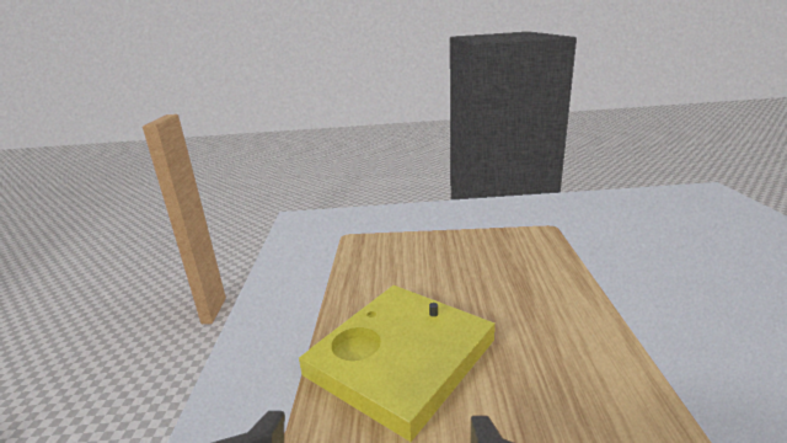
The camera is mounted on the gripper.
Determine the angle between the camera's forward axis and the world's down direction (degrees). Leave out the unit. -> 65
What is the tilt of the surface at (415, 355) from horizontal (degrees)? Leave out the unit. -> 0
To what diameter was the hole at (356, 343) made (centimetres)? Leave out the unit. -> 3.7
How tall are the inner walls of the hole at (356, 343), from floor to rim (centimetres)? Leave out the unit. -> 0.9
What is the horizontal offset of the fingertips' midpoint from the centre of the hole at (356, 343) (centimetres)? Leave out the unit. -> 14.6
